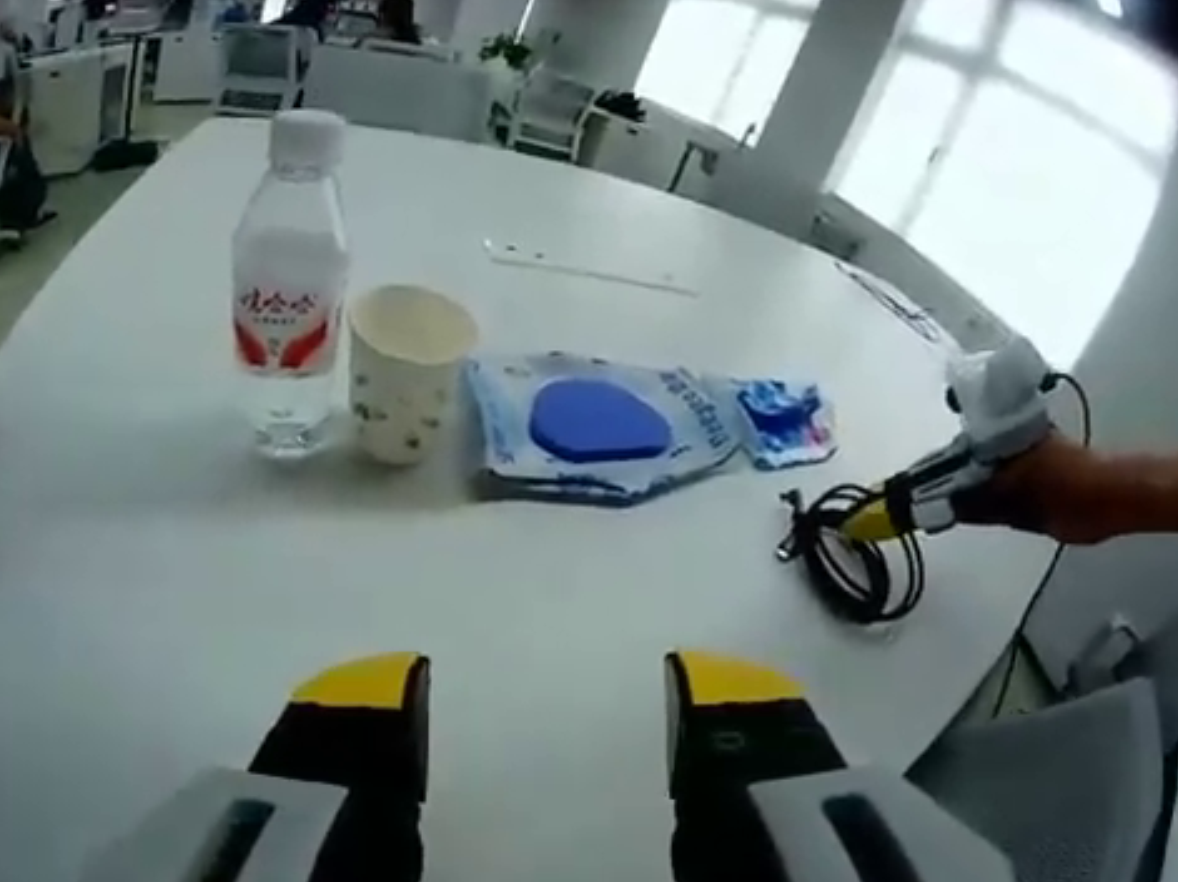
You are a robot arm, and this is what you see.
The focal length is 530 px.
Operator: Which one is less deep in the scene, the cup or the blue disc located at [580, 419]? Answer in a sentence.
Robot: It's the cup.
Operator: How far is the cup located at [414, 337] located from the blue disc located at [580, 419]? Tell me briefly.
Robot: approx 13.1 centimetres
